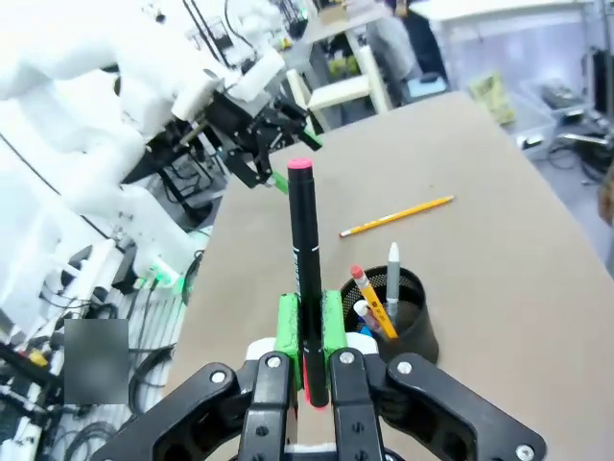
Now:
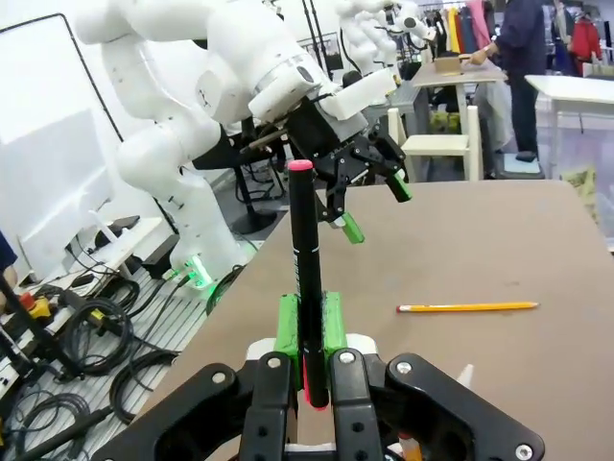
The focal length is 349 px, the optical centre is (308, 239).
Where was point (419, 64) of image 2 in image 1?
[306, 21]
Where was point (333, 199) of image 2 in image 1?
[260, 164]
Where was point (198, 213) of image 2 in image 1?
[146, 219]
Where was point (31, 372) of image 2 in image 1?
[50, 421]
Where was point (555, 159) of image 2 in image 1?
[458, 73]
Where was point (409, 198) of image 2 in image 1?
[320, 145]
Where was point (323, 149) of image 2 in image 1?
[241, 127]
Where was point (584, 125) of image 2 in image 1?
[482, 34]
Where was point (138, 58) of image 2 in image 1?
[54, 100]
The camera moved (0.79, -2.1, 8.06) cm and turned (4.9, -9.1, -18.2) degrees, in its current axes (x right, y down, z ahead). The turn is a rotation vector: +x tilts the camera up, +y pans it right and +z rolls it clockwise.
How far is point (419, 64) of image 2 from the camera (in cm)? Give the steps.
In image 1: (306, 21)
Lens distortion: too large to triangulate
Depth ≈ 278.4 cm
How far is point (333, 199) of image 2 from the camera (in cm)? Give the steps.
In image 1: (260, 164)
Lens distortion: small
With the camera's turn undone = (260, 164) rotated by (-4.9, 9.1, 18.2) degrees = (336, 192)
Shift in y = 192 - 199 = -7 px, too small to triangulate
Depth ≈ 38.3 cm
